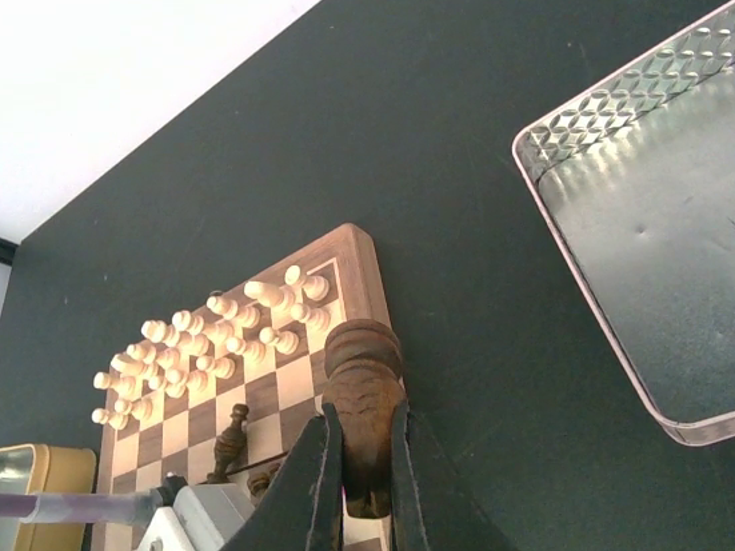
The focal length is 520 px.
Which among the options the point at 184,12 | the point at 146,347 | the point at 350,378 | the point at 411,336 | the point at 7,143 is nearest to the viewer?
the point at 350,378

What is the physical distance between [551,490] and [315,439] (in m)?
0.226

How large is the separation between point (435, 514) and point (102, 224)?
0.709 metres

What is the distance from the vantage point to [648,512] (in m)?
0.239

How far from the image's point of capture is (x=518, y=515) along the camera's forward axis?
268 mm

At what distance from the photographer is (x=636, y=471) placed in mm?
247

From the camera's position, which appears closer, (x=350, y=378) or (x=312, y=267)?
(x=350, y=378)

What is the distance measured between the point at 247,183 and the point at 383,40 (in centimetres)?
18.6

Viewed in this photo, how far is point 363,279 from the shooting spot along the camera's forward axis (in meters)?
0.350

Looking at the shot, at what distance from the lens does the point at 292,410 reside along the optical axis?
342mm

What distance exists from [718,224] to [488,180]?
0.134m

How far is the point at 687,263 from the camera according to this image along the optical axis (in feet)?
0.869

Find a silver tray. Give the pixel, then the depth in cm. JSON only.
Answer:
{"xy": [675, 207], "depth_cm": 27.7}

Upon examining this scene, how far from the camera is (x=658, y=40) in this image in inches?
12.53

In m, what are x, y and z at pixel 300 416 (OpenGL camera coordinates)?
(-0.043, -0.091, -0.337)

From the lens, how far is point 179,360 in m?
0.430

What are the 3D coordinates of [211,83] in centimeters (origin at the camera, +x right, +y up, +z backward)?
(-20.1, 24.7, -65.7)

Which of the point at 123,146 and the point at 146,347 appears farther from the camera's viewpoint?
the point at 123,146

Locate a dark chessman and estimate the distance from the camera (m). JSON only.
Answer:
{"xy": [362, 360], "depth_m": 0.102}
